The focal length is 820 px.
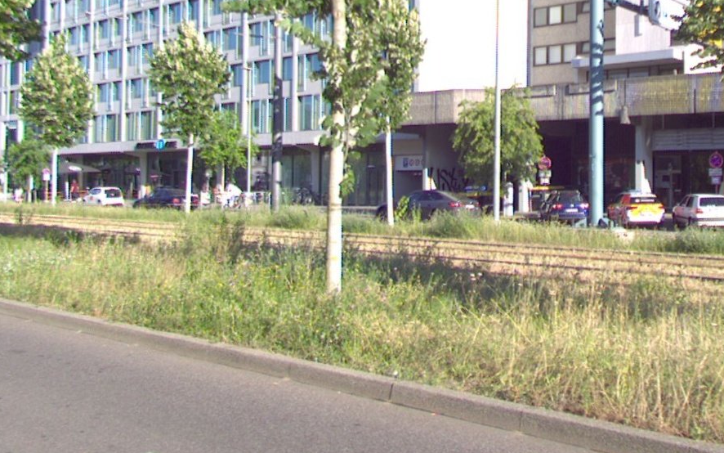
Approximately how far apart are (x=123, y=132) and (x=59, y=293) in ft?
222

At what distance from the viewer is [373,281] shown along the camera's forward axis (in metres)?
9.11

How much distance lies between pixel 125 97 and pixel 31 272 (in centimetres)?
6677

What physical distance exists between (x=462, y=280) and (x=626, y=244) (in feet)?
23.9

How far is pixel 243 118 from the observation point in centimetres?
6190

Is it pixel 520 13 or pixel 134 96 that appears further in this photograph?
pixel 134 96

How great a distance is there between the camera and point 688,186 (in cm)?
4290

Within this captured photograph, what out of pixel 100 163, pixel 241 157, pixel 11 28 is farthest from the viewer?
pixel 100 163

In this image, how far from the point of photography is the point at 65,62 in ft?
121

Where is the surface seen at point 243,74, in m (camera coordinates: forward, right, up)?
(61.67, -8.63, 10.98)

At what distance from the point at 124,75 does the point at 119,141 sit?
5.63m

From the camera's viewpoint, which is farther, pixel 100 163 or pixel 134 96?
pixel 100 163

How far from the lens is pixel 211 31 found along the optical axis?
2553 inches

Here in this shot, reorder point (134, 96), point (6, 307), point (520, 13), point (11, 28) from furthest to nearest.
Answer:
1. point (134, 96)
2. point (520, 13)
3. point (11, 28)
4. point (6, 307)

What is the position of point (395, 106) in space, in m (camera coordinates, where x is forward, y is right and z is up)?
(22.51, 0.96, 3.22)

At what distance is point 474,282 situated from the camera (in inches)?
397

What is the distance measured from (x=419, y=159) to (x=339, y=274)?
44258 mm

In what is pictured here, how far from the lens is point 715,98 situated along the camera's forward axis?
34.8 m

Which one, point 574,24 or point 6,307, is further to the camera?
point 574,24

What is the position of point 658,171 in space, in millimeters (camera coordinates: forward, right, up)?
(45290, 17165, 3043)

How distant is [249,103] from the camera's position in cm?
6201

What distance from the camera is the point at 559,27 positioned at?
5539cm

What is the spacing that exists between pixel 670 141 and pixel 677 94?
301cm
